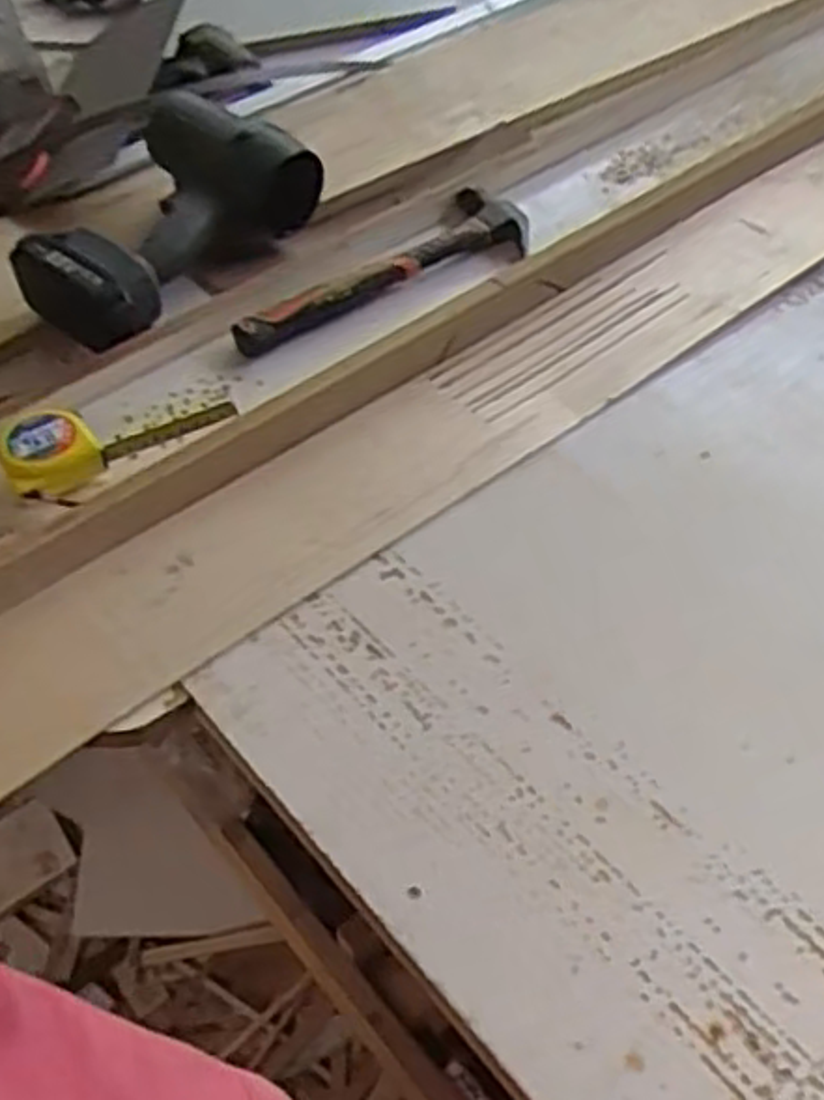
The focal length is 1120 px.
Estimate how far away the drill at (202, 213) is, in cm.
96.0
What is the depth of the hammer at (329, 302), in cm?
93.6
